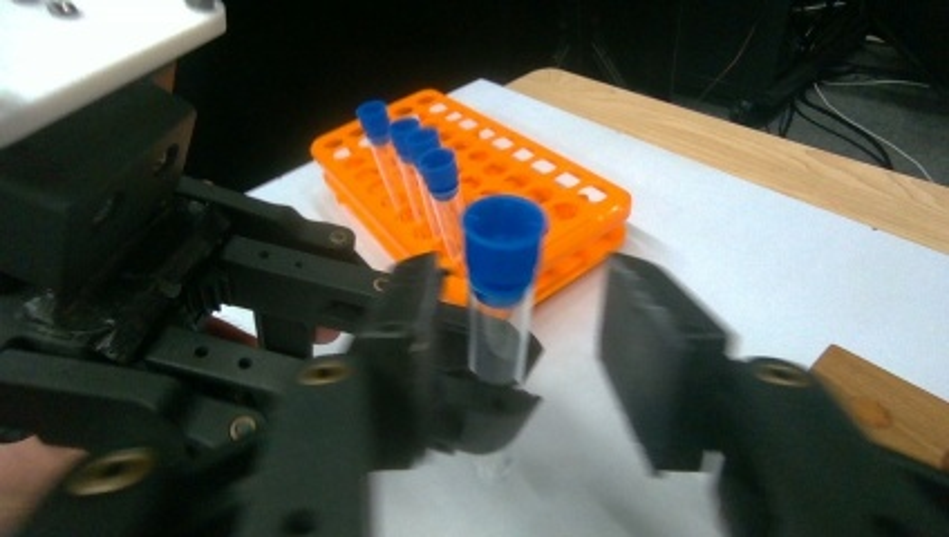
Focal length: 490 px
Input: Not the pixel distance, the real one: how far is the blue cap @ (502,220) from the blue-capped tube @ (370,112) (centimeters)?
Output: 18.9 cm
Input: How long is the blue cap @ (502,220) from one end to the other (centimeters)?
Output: 2.2 cm
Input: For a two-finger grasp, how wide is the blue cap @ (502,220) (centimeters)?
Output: 1.3 cm
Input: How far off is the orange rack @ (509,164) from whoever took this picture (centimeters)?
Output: 32.8 cm
